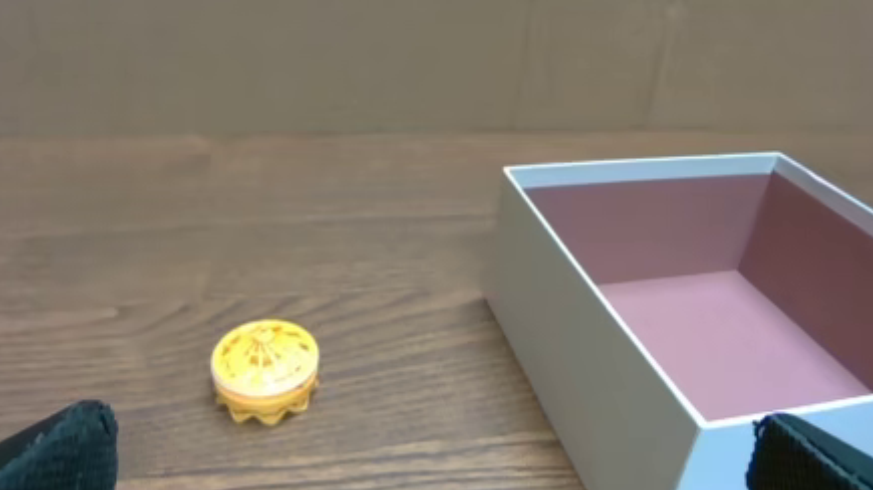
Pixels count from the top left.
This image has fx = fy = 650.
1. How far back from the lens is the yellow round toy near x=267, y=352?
12.6 in.
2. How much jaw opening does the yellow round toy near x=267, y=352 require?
1.9 in.
